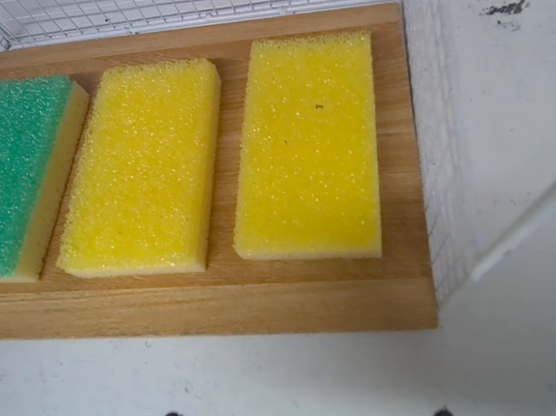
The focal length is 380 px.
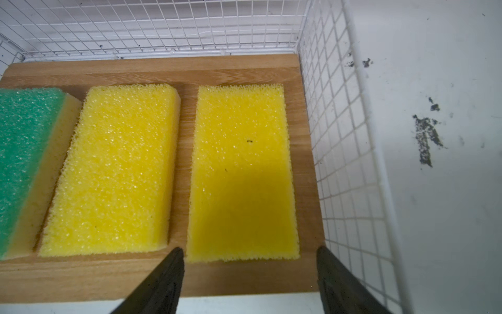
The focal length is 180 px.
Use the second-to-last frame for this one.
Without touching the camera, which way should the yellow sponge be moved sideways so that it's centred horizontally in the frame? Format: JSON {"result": "right"}
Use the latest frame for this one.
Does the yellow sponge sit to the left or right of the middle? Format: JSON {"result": "left"}
